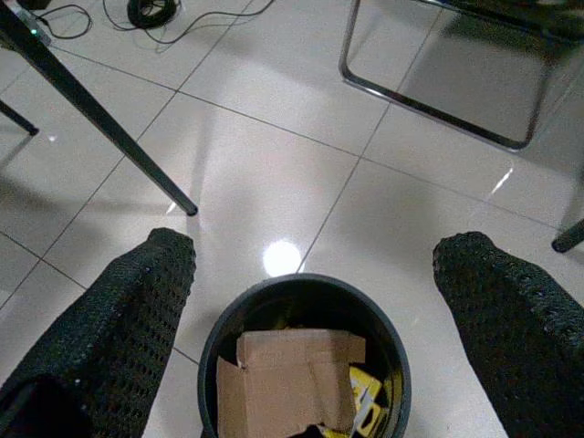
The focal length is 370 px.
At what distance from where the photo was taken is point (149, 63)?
42.47 inches

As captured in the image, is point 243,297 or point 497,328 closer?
point 497,328

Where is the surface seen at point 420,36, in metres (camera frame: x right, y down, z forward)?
(0.337, -0.474, 0.969)

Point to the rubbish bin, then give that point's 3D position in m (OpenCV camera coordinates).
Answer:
(303, 360), at (0.015, 0.216, 0.544)

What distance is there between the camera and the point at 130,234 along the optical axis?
33.55 inches

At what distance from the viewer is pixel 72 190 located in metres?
0.929

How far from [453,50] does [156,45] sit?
847 millimetres

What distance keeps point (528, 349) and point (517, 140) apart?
896 millimetres

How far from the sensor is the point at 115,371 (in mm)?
62

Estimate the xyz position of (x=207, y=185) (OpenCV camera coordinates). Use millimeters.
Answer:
(-203, -70, 875)

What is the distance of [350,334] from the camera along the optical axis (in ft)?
1.812

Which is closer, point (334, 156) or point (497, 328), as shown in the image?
point (497, 328)

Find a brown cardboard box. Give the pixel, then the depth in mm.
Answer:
(287, 378), 527 mm

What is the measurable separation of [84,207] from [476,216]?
906 mm

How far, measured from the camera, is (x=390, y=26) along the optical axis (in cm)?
99.7

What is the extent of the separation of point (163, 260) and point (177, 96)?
1027 millimetres

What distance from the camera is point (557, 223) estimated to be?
73.0cm

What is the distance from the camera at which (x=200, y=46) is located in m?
1.078
